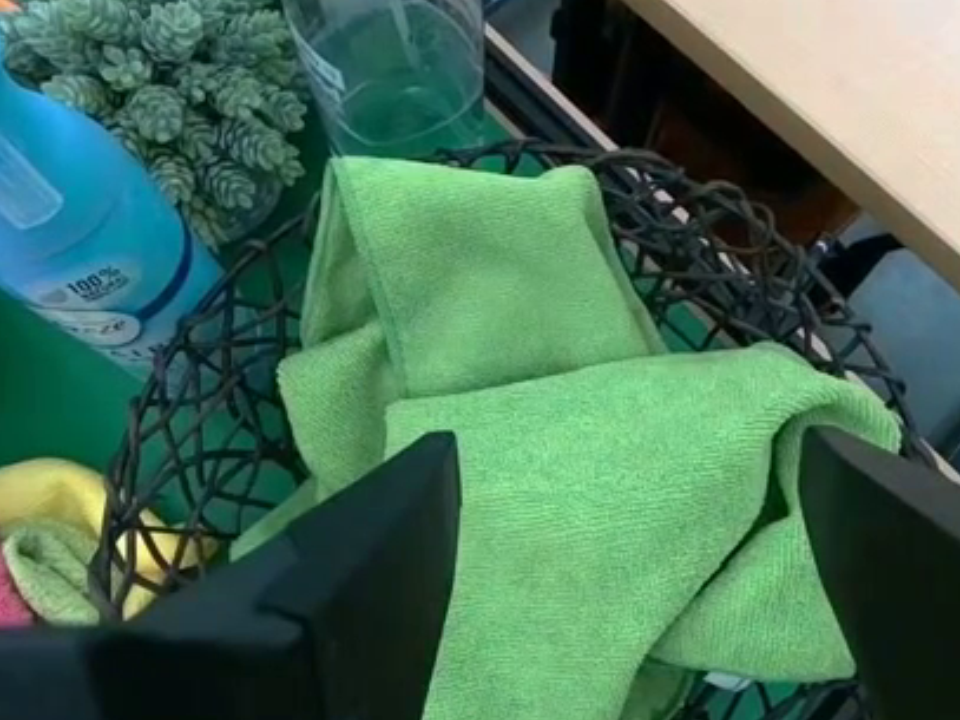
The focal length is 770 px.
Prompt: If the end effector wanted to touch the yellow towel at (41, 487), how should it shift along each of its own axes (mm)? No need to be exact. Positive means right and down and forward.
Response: (-241, +123, +200)

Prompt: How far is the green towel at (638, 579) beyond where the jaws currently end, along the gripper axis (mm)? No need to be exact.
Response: 122

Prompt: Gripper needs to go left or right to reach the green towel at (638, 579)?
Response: right

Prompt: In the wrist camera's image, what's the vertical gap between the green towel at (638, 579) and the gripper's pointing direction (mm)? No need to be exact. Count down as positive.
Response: +112

